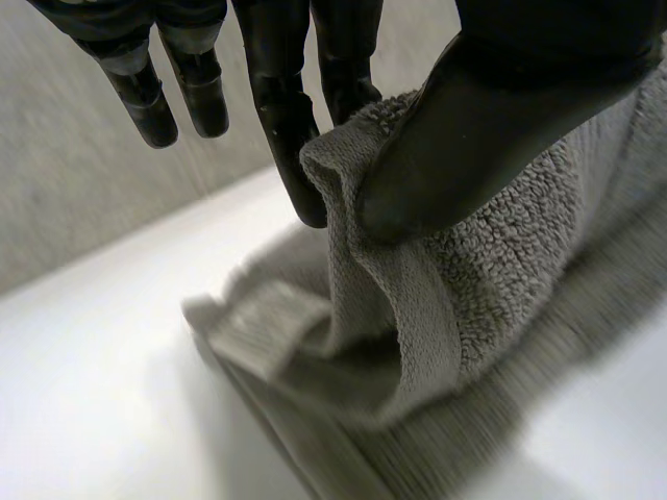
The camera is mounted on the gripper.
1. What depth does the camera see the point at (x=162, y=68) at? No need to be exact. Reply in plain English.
Approximately 595 mm.
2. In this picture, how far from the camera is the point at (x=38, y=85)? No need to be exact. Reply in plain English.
Looks like 529 mm.
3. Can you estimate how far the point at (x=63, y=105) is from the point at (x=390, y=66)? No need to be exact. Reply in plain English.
Somewhere around 561 mm.
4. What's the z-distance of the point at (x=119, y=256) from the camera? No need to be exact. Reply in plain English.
Roughly 532 mm.
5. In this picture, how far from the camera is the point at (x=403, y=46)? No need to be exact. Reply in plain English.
799 mm, roughly.
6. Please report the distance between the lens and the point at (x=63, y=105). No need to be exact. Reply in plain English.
546 mm.
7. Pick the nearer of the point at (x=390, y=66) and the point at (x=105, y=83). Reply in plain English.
The point at (x=105, y=83) is closer.
